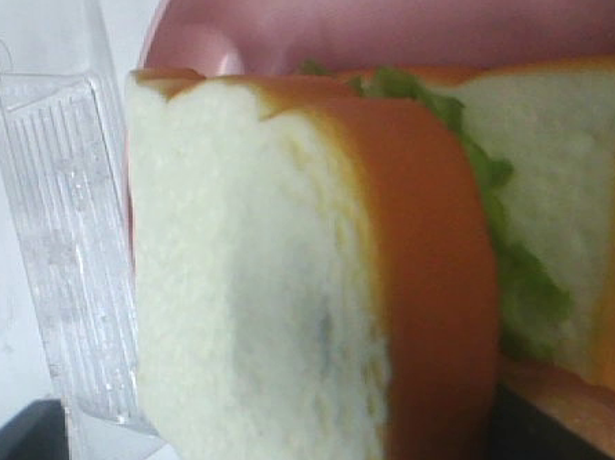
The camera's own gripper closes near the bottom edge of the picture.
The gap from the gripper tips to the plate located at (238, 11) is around 0.132 m.
